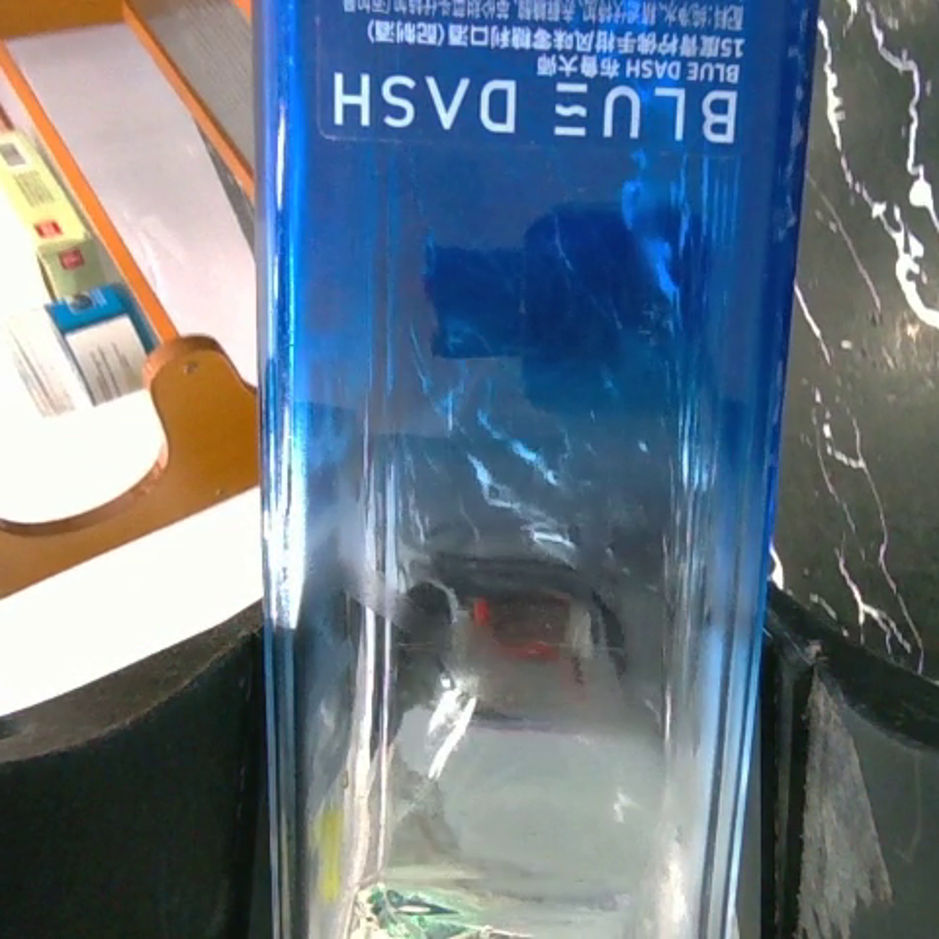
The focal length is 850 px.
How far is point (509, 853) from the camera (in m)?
0.10
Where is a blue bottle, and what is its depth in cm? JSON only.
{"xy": [531, 171], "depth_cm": 8.6}
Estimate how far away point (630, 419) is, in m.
0.09
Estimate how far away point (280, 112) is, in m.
0.09
